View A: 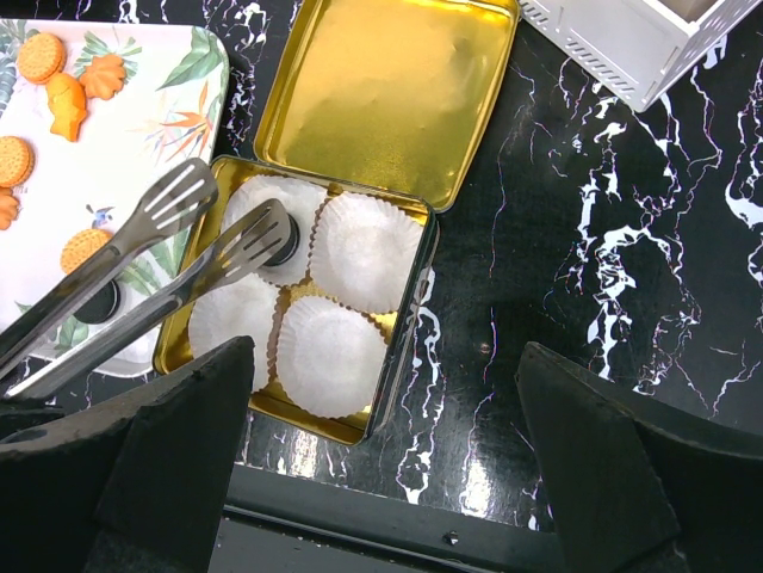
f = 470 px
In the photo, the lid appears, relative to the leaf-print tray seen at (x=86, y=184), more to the right.
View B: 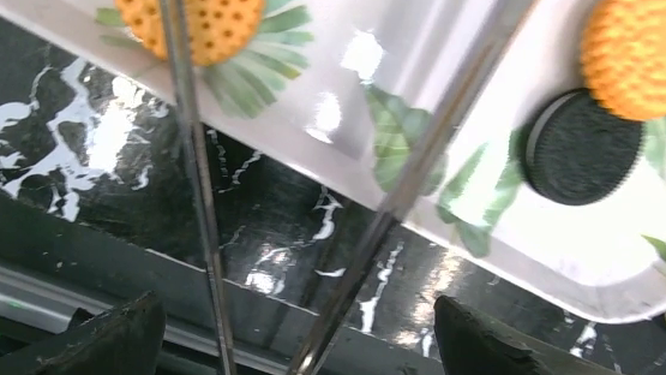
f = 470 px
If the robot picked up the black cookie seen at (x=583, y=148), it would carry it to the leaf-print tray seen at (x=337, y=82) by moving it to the left in the frame.
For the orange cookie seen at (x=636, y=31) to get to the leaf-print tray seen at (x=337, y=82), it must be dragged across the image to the left.
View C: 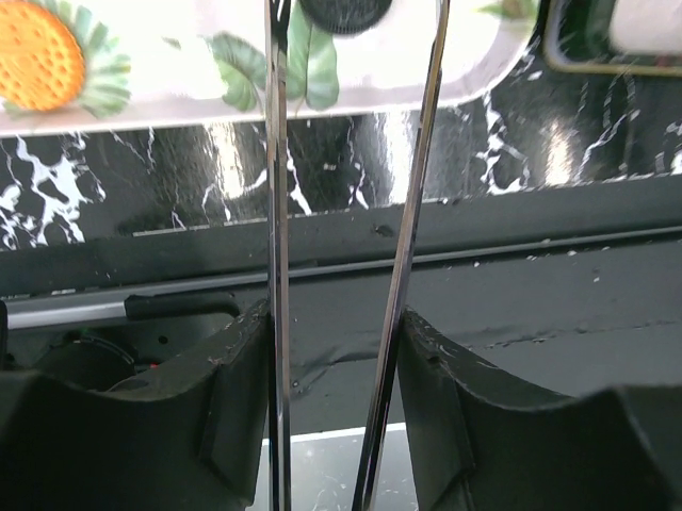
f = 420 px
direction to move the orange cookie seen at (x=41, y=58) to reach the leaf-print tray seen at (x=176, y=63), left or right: right
